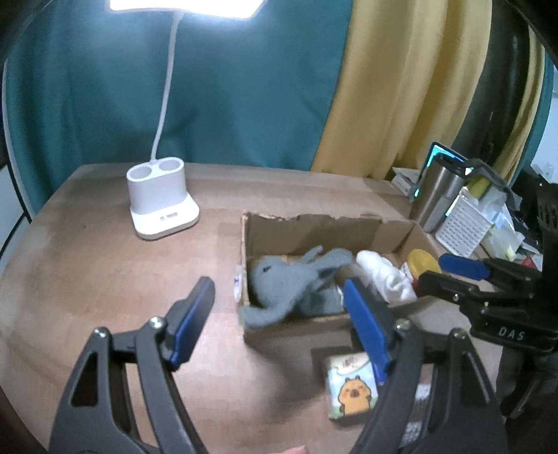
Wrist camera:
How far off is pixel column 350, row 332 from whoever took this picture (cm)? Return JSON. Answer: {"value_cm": 21.0}
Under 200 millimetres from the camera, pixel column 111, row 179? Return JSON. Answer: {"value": false}
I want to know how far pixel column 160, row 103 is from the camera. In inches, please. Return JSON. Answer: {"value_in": 12.5}
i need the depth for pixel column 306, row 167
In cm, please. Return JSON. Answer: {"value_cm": 49.8}
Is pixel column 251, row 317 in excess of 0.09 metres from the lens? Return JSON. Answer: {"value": true}
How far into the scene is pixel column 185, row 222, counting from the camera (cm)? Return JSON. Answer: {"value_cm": 27.9}
